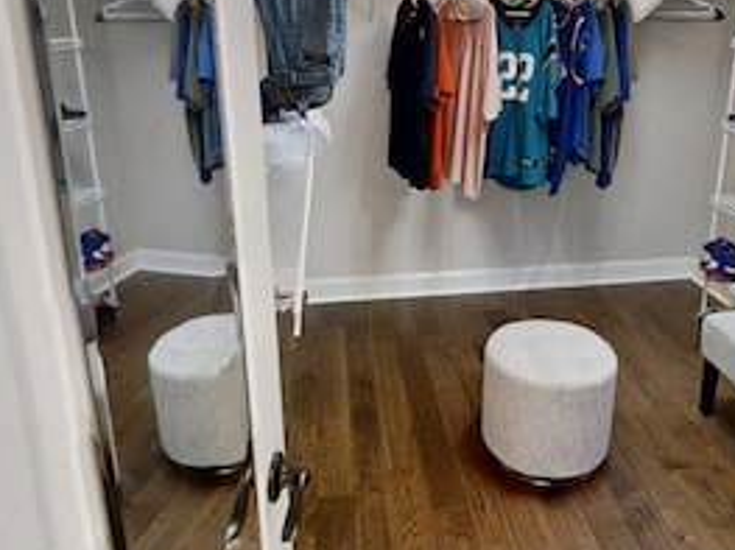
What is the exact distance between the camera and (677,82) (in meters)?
3.27

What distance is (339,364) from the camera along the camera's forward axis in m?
3.00

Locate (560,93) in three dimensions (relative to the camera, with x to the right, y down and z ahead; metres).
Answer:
(0.88, -0.83, 2.95)

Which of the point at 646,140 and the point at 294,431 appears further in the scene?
the point at 646,140

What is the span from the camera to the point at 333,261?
11.5ft

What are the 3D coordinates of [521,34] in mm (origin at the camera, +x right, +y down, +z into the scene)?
(687, -1065, 2856)

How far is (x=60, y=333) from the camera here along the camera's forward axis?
1.27ft

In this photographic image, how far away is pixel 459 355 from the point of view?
3.03 m

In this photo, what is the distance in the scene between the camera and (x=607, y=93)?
116 inches

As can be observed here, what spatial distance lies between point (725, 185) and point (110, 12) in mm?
3445

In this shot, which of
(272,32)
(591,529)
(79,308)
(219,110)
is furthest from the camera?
(272,32)

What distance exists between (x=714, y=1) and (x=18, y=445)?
3.62m

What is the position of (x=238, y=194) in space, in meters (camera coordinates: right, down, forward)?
(-0.14, -0.09, 0.76)

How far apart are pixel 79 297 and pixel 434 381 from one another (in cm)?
253

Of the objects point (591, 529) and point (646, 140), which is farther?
point (646, 140)

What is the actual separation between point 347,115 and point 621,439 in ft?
6.05

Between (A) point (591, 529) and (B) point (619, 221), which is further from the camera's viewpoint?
(B) point (619, 221)

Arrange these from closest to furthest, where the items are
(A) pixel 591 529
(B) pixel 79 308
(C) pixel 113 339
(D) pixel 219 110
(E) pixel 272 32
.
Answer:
(B) pixel 79 308 < (C) pixel 113 339 < (D) pixel 219 110 < (A) pixel 591 529 < (E) pixel 272 32

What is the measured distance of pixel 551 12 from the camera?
2.83m

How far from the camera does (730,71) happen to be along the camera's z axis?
3.17m

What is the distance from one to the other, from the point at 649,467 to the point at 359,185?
5.97 ft

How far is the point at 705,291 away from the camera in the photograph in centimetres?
320

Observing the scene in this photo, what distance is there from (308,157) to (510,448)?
4.36 ft
